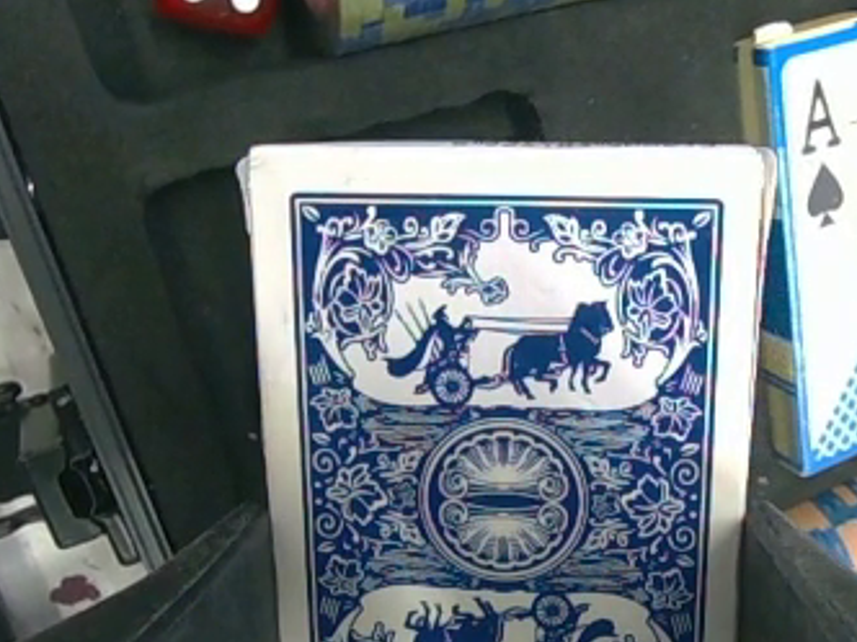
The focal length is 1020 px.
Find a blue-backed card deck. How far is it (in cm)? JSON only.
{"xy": [507, 333], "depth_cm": 12.9}
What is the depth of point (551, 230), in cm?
12.6
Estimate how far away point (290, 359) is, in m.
0.132
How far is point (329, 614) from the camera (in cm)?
13.9
